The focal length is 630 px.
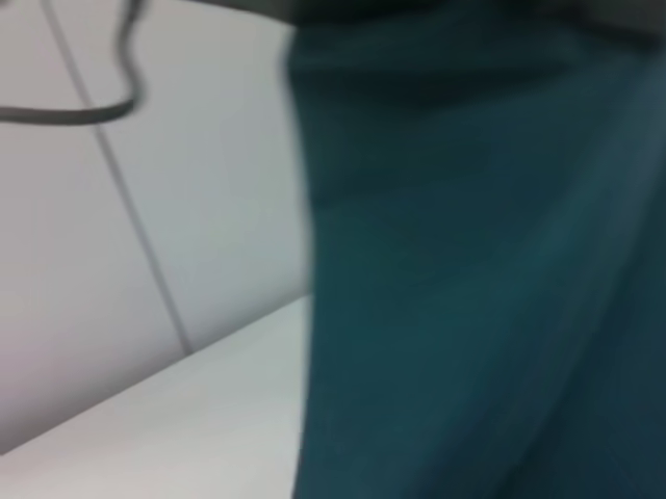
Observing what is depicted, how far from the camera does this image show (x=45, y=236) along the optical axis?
0.58 meters

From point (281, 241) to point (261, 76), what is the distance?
0.601 ft

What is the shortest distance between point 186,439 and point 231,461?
6.1 cm

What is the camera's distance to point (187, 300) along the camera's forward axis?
2.203ft

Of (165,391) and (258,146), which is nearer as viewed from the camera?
(165,391)

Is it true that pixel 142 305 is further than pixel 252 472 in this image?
Yes

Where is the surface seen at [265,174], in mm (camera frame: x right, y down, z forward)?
(-81, -86, 699)

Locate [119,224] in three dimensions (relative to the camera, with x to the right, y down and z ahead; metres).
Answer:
(-0.215, -0.027, 0.620)

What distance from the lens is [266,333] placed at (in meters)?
0.65

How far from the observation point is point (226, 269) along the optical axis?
0.69 metres

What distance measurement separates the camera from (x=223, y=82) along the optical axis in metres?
0.65

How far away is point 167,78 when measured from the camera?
62.2 centimetres

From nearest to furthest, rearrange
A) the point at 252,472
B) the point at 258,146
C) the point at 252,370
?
the point at 252,472 → the point at 252,370 → the point at 258,146

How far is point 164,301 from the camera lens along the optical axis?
0.66m

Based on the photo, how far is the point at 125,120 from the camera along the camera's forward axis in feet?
2.00

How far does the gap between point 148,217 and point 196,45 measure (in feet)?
0.59

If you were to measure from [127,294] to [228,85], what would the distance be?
23.8 centimetres
